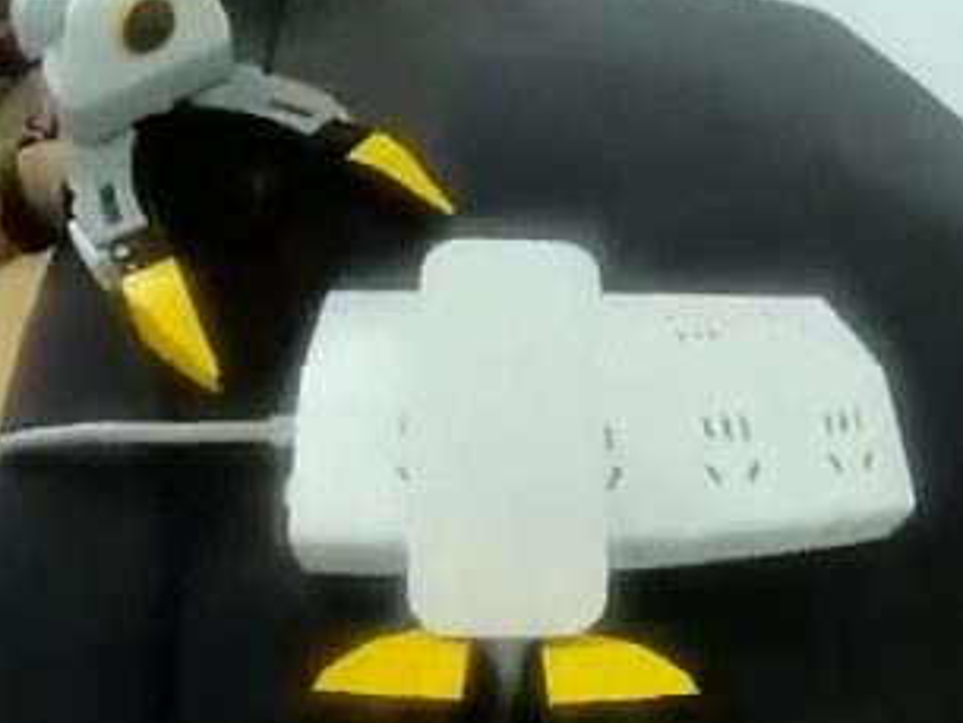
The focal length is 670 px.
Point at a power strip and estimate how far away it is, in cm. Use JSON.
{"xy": [756, 427], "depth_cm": 20.1}
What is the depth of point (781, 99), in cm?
45.2
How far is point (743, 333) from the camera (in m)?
0.227
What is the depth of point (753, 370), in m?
0.215
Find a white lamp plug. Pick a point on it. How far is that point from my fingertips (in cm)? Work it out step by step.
Where the fingertips would meet: pixel (562, 595), depth ≈ 12.8 cm
White lamp plug: pixel (506, 434), depth ≈ 10.9 cm
Forward = object depth - fingertip depth = 10.9 - 12.8 = -1.9 cm
Right of the fingertips ≈ -1.1 cm
Down from the fingertips ≈ -3.7 cm
Straight-line distance = √(forward² + right² + down²) = √((-1.9)² + (-1.1)² + (-3.7)²) = 4.3 cm
